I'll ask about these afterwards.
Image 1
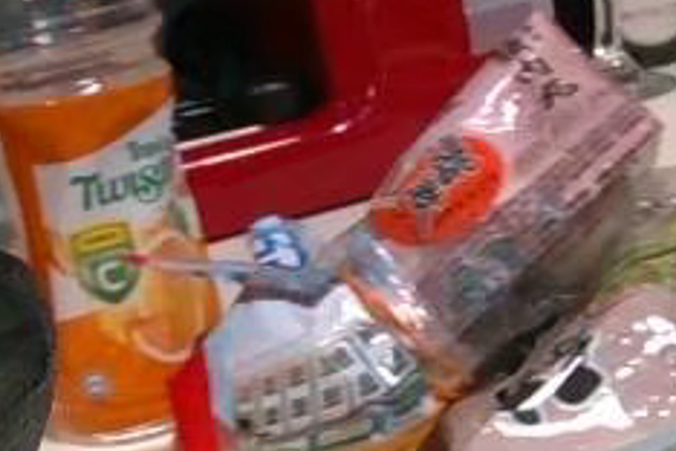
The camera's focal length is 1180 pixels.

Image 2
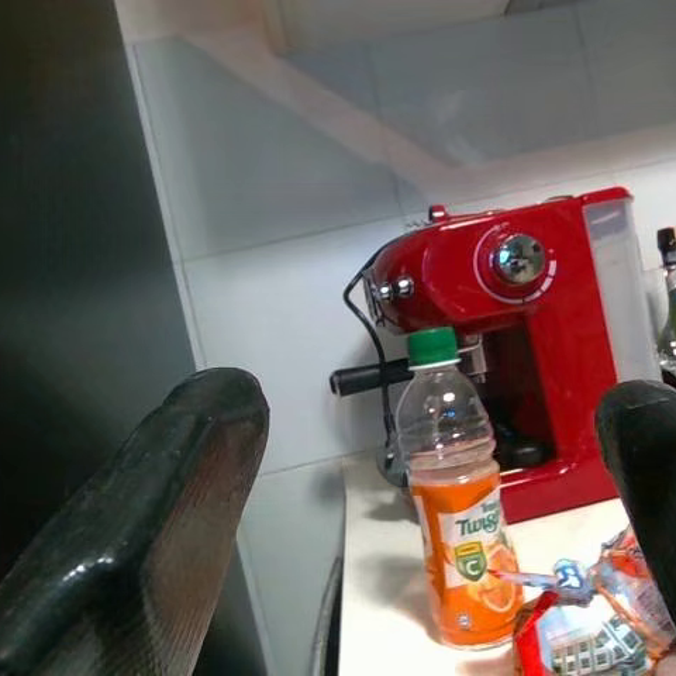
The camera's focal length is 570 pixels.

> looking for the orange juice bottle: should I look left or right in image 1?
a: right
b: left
b
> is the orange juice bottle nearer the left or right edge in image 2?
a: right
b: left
a
